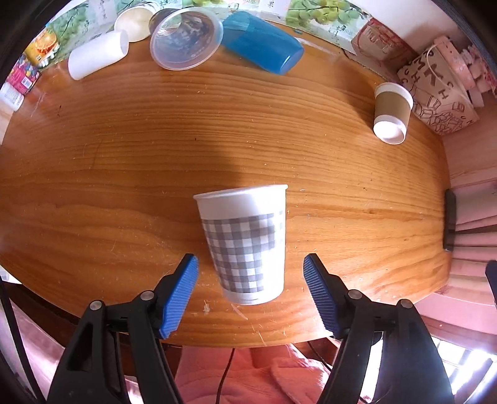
Q1. gripper aperture needed for the cup at (242, 220)? Measure in cm.
A1. approx. 5.4 cm

